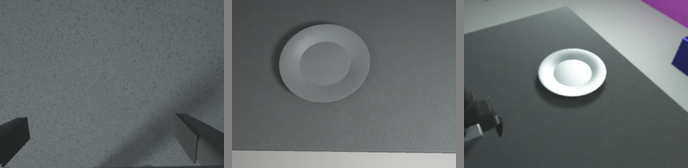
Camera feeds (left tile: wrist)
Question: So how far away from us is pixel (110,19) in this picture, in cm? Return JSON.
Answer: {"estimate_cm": 15.0}

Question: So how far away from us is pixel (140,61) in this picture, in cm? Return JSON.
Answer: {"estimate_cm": 15.8}

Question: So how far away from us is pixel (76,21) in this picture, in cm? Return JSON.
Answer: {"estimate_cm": 14.9}

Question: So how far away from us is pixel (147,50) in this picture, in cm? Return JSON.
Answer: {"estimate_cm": 15.6}

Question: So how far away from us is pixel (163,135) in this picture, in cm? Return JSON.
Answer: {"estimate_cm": 17.3}

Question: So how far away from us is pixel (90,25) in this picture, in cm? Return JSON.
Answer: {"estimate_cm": 15.0}

